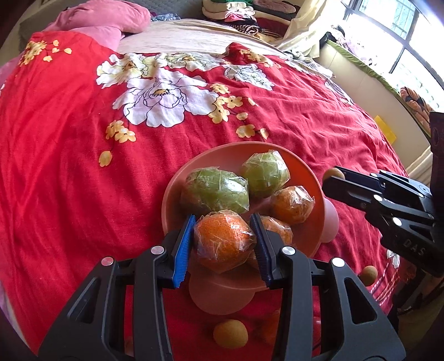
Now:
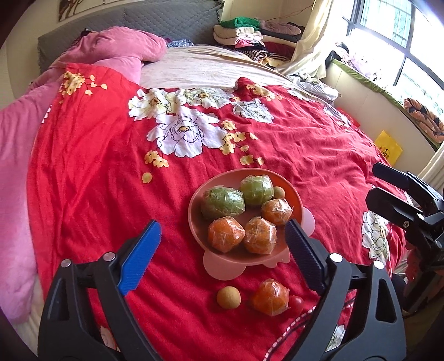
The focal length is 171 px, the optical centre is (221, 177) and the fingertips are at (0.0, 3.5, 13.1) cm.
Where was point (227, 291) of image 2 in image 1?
[229, 327]
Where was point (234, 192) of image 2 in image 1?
[235, 179]
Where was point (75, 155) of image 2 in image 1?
[25, 137]
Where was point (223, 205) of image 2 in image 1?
[215, 198]
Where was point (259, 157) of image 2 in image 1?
[263, 128]
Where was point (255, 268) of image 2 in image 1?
[266, 292]
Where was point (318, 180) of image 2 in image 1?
[334, 162]
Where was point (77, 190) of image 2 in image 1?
[26, 183]
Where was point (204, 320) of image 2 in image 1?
out of view
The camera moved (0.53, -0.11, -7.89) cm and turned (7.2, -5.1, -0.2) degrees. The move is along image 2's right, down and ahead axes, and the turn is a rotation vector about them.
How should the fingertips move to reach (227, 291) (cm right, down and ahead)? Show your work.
Match in image 1: (229, 327)
Lens distortion: too large to triangulate
Depth by eye ~ 14.9 cm
Right of the camera ~ 0.6 cm
Down from the camera ~ 11.8 cm
Offset = (right, down, depth) - fingertips = (0.6, 11.8, 14.9) - (0.0, 3.5, 13.1) = (0.6, 8.3, 1.8) cm
Between the fingers? no
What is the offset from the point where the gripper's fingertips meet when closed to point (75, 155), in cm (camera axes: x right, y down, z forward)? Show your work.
Match in image 1: (25, 137)
Lens distortion: too large to triangulate
Depth by eye ~ 19.4 cm
Right of the camera ~ -22.9 cm
Down from the camera ~ -3.4 cm
Offset = (right, down, depth) - fingertips = (-22.9, -3.4, 19.4) - (0.0, 3.5, 13.1) = (-22.9, -6.9, 6.3) cm
Between the fingers? no
